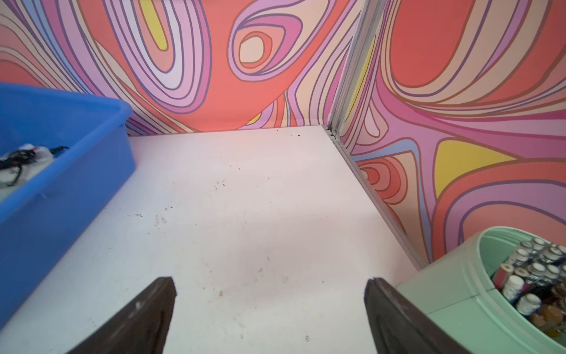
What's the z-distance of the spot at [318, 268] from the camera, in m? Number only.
0.318
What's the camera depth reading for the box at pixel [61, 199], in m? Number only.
0.270
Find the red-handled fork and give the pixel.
red-handled fork not visible
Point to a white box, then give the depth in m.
no white box visible
